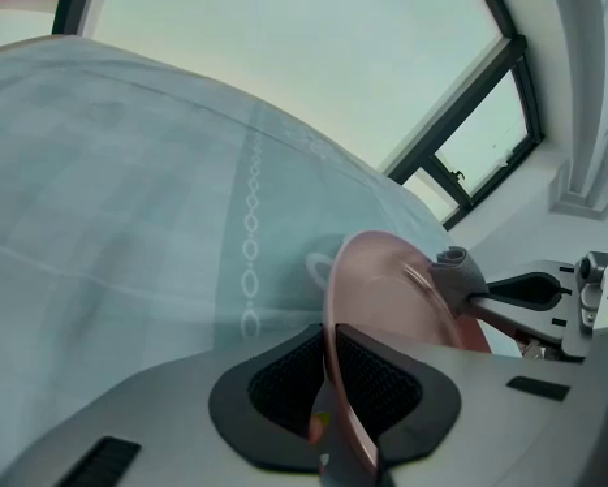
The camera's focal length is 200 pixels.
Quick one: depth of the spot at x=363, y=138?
846 mm
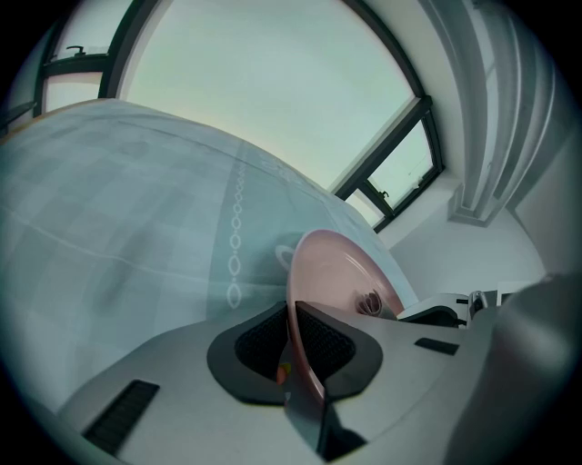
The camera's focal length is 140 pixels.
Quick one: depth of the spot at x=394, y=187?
1115 mm
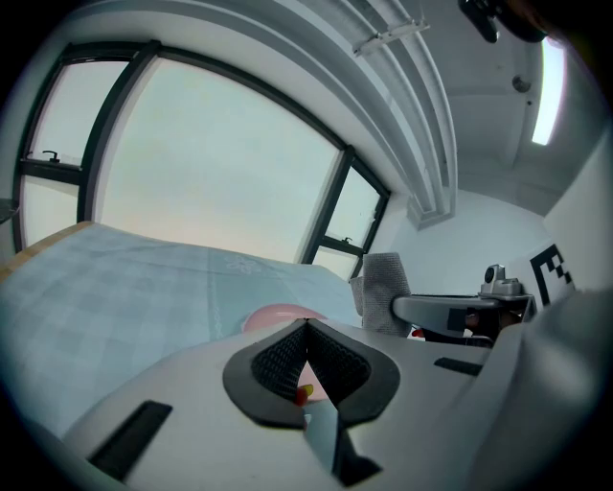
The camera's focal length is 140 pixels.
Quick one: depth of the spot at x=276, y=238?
1127 mm
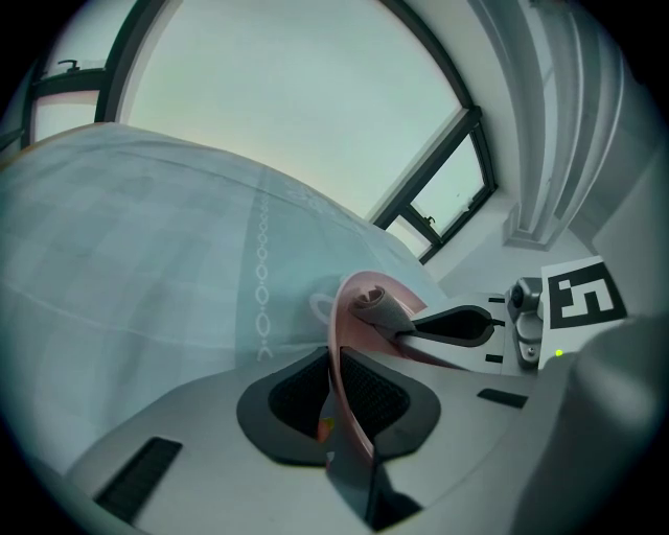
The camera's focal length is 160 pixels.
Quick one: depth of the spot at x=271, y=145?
591 mm
